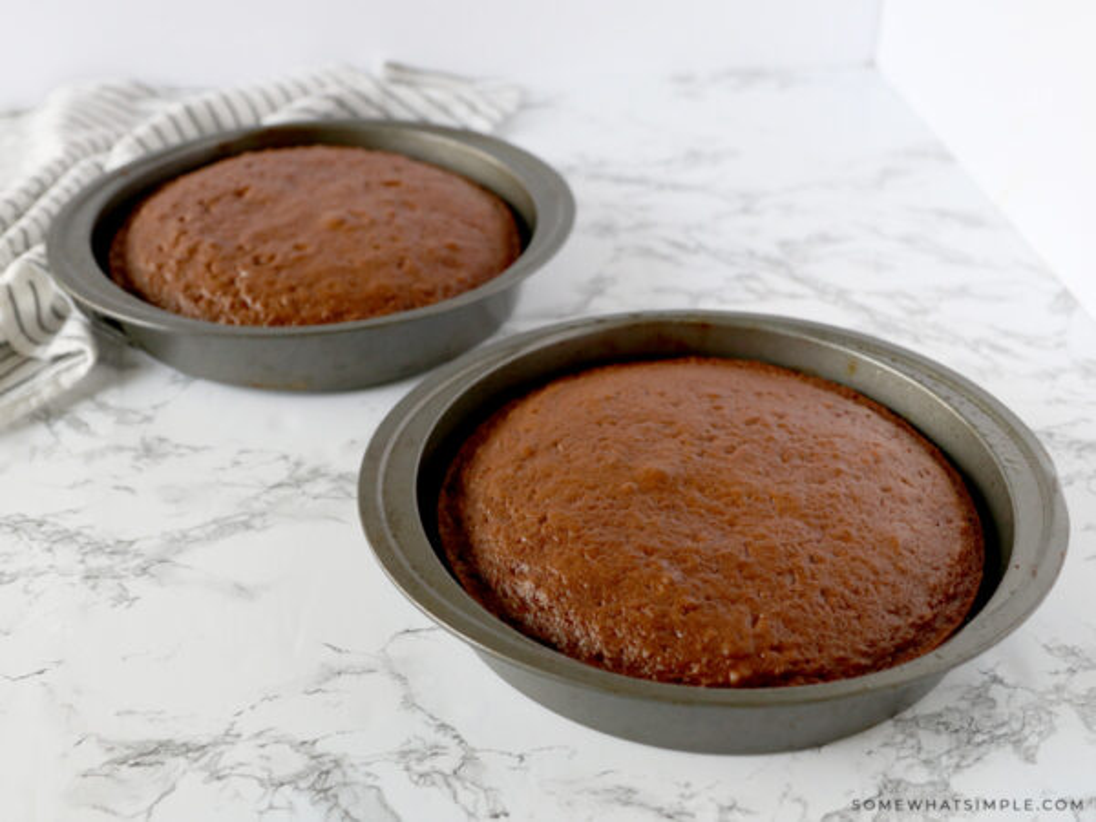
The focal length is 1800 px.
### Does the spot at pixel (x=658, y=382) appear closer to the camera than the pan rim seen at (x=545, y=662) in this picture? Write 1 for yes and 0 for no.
0

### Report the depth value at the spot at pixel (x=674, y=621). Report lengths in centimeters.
62.3 cm

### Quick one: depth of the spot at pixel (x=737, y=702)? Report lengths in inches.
22.7 in

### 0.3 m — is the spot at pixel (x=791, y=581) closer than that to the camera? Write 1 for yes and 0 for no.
0

